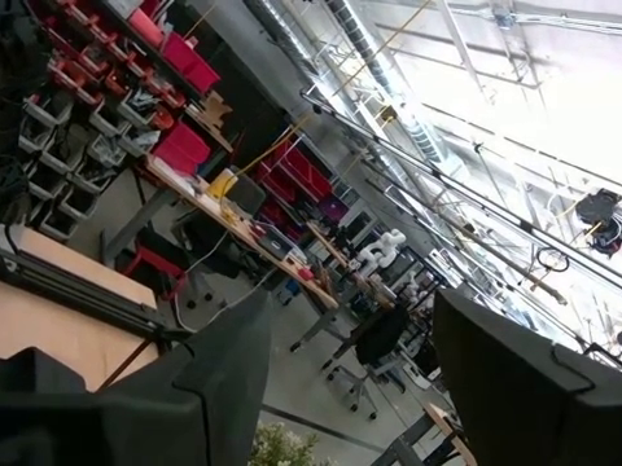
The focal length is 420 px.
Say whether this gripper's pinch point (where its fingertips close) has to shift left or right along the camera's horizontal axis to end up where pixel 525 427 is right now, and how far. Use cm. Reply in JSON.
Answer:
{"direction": "right", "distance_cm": 2.4}

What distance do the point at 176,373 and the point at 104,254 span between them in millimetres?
2794

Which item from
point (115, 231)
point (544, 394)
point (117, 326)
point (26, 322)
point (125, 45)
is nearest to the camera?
point (544, 394)

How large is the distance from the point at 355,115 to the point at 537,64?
2177 millimetres

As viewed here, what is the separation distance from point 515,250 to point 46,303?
5.105 m

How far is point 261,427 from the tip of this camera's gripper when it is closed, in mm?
439

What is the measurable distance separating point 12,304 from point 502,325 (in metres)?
0.692

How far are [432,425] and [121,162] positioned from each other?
229.0 cm

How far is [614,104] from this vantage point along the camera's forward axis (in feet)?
9.502

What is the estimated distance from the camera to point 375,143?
16.869 feet

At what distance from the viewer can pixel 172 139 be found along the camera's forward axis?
225.0cm

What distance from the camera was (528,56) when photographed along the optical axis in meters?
3.194

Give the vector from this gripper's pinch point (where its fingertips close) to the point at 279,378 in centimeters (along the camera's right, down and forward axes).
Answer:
(-25.2, 109.1, 306.9)

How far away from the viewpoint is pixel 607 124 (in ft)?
10.127

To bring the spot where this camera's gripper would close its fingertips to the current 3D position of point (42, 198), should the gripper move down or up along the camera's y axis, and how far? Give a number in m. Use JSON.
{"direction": "up", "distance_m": 0.180}

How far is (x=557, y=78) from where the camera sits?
10.274 feet

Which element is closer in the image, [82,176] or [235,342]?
[235,342]

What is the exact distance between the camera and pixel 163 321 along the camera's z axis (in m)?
0.826

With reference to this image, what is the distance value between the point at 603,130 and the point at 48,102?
11.945ft

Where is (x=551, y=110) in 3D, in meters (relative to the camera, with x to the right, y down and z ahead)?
(1.984, -1.011, 3.439)

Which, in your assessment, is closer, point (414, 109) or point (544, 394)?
point (544, 394)

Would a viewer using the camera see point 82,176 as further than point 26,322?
Yes

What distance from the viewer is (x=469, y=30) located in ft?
11.381

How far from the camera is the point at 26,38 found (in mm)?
360

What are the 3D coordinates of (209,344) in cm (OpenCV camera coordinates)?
(-1.8, 2.0, 7.3)

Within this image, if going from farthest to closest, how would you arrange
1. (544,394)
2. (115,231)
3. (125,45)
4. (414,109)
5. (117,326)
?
(414,109) → (115,231) → (125,45) → (117,326) → (544,394)

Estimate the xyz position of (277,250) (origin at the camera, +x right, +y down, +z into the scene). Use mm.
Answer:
(-215, 114, 2732)
